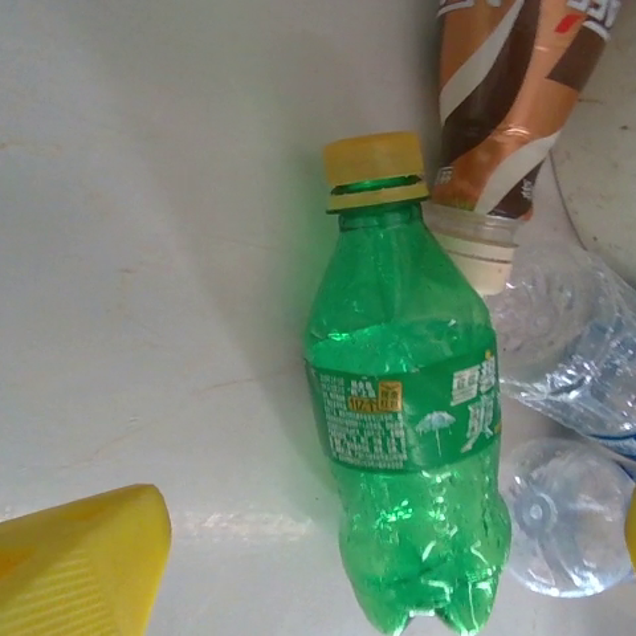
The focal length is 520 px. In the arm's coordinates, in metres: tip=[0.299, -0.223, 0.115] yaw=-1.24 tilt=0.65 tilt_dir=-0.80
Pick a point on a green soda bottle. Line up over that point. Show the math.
Green soda bottle: at (400, 343)
Spot straight below the gripper: (229, 379)
Gap right in the image ≈ 0.033 m
Gap up in the image ≈ 0.017 m
Image right, in the arm's axes = (cos(yaw), sin(yaw)) = (cos(-1.24), sin(-1.24)) = (0.325, -0.946)
Image up, in the arm's axes = (-sin(yaw), cos(yaw)) = (0.946, 0.325)
Move = gap right × image right + gap up × image up = 0.033 × (0.325, -0.946) + 0.017 × (0.946, 0.325) = (0.027, -0.026) m
Goal = tip + move = (0.299, -0.223) + (0.027, -0.026) = (0.326, -0.249) m
Length of the move = √(0.027² + (-0.026)²) = 0.037 m
Lined up to begin with (within 0.02 m)? 0.037 ≥ 0.02, so no
